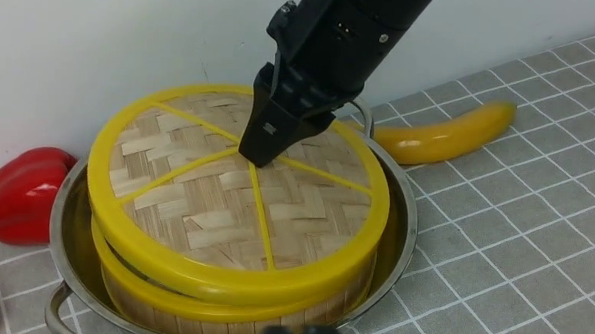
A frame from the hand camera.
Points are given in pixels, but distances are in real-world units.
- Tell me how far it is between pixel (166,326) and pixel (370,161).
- 19.5 cm.
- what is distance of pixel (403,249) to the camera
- 50.6 cm.
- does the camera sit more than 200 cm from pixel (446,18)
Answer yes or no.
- No.
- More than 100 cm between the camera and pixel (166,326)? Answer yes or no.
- No.
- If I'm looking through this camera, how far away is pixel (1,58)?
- 52.0 cm.
